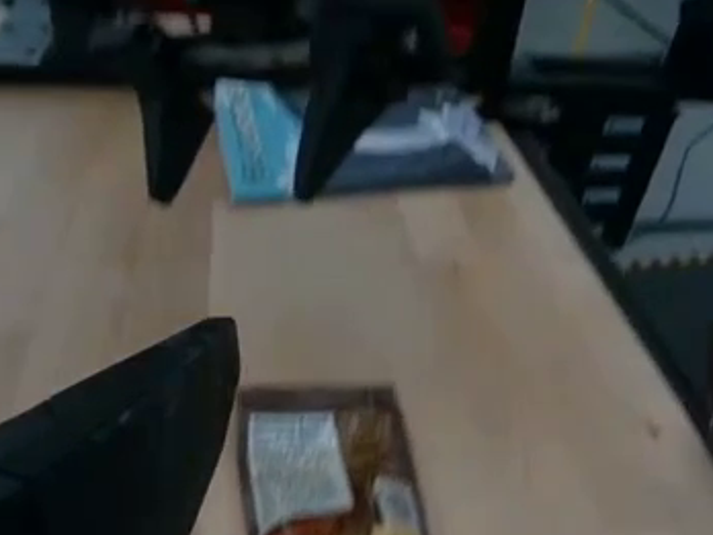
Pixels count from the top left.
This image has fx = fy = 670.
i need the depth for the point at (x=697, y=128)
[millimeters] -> approx. 2447 millimeters
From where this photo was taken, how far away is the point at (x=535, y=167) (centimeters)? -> approx. 53.5 centimeters
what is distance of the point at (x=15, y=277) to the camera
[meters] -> approx. 0.391 meters
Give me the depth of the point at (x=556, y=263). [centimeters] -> approx. 43.5 centimeters
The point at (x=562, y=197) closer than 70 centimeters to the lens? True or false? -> true
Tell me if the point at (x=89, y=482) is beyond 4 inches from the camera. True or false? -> false
